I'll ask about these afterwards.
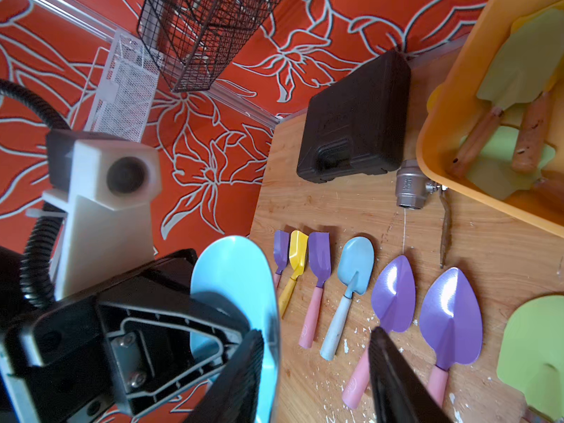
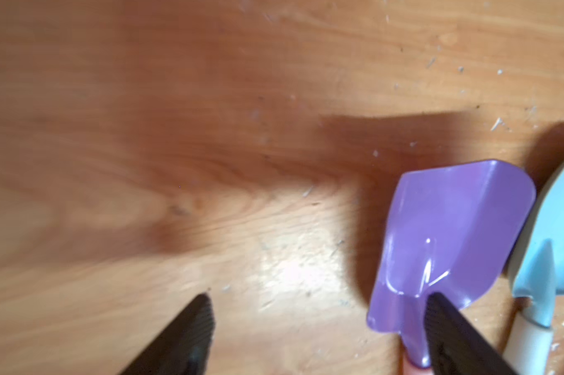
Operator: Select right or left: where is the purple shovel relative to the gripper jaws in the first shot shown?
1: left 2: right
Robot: 2
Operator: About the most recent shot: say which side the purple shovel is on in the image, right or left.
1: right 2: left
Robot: 1
